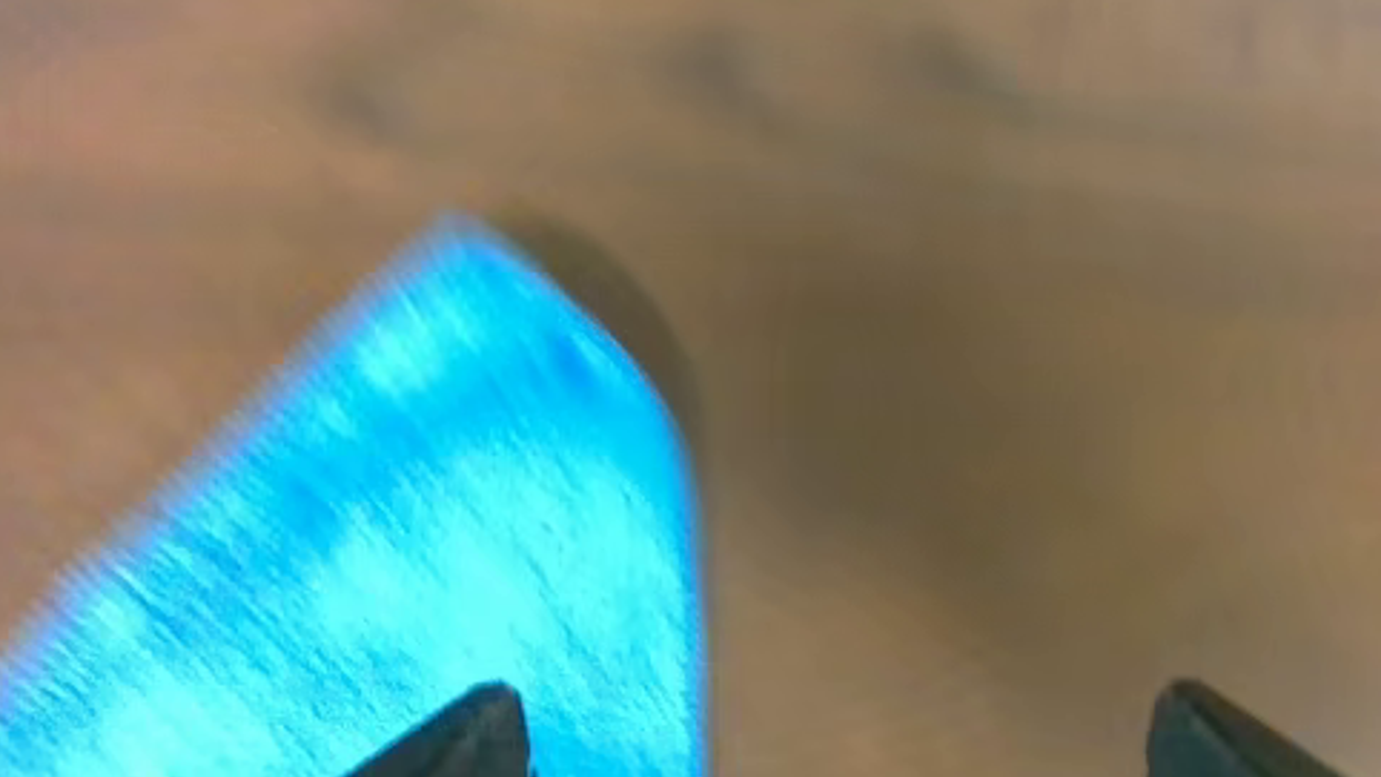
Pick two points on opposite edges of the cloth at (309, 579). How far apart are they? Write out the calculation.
Physical size: about 13.7 cm
Endpoints: (64, 579), (697, 579)
Size in pixels = 697 - 64 = 633 px
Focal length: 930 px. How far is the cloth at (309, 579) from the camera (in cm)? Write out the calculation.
Distance from the camera = focal length * physical size / size in pixels = 930 * 13.7 / 633 = 20.1 cm
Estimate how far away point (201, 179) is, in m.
0.228
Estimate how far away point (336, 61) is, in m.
0.245
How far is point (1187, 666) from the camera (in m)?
0.255
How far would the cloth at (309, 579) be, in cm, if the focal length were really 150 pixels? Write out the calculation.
Distance from the camera = focal length * physical size / size in pixels = 150 * 13.7 / 633 = 3.2 cm
